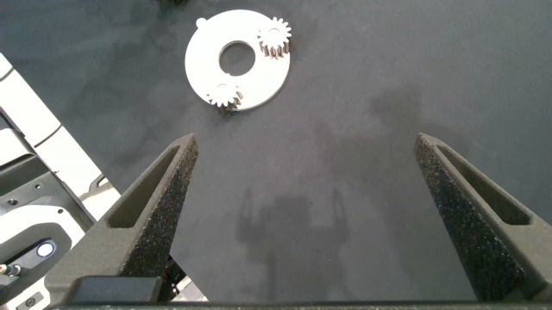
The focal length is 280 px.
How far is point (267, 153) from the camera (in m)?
0.352
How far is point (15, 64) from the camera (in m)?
0.392
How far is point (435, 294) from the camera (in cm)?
31.7
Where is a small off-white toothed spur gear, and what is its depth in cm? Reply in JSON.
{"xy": [274, 35], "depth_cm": 34.8}
